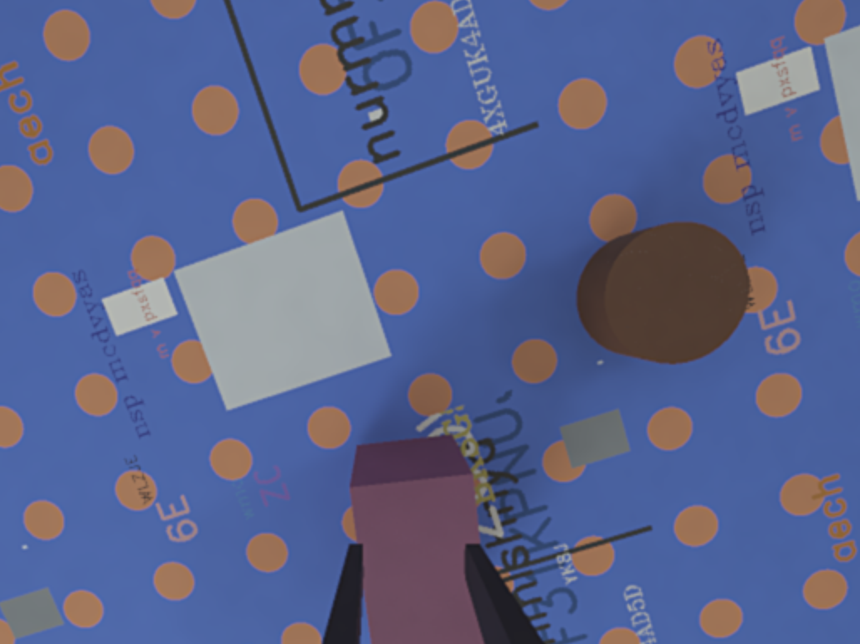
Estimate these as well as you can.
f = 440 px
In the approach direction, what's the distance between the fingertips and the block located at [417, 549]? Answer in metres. 0.050 metres
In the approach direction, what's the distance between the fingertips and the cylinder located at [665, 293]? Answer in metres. 0.070 metres
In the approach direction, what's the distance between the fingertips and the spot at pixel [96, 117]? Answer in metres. 0.099 metres
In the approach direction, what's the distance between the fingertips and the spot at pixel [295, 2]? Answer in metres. 0.096 metres
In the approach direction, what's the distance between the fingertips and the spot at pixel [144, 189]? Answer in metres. 0.099 metres
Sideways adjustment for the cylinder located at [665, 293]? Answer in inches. right 4.4 inches
